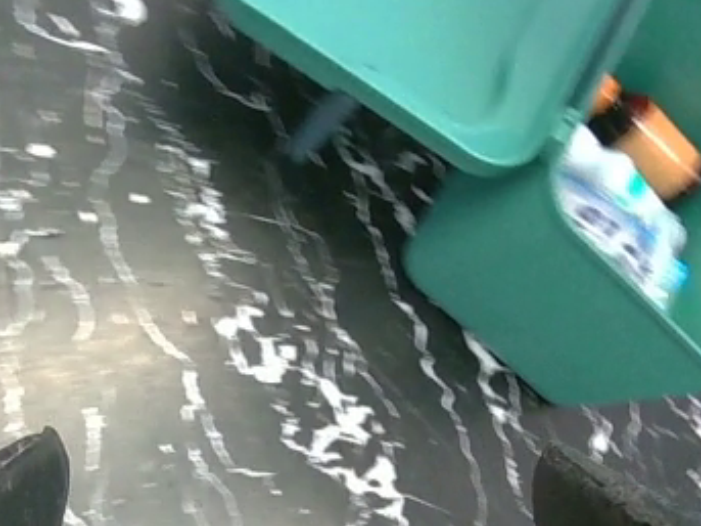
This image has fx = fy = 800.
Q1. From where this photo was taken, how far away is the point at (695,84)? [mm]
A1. Depth: 515 mm.

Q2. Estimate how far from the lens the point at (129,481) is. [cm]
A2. Roughly 34.4 cm.

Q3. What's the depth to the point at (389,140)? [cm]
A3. About 46.5 cm.

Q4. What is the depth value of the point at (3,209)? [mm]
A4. The depth is 345 mm.

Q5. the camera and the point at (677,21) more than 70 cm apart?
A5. No

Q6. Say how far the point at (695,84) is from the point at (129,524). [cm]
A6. 41.9 cm or so.

